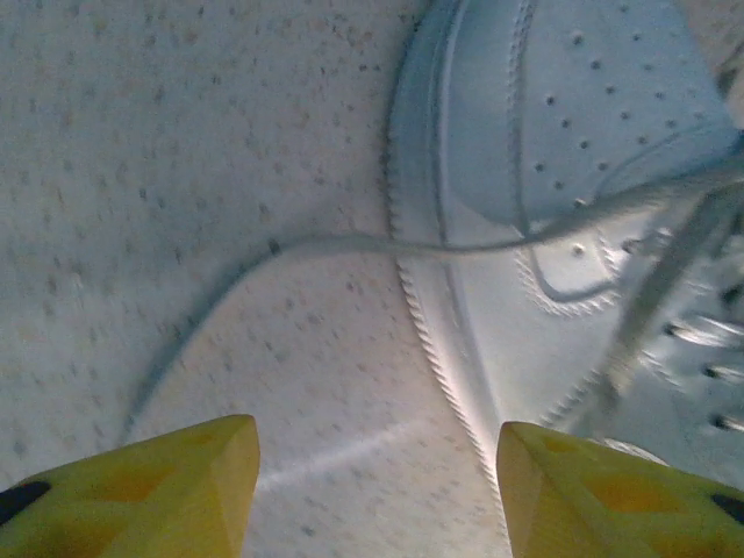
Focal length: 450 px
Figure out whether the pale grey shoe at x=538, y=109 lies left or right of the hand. Right.
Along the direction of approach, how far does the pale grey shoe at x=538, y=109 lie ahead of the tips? Approx. 5.9 centimeters.
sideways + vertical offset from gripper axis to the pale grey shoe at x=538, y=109 Right 4.1 centimeters / up 5.9 centimeters.
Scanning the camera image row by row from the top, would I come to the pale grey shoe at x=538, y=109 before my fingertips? Yes.
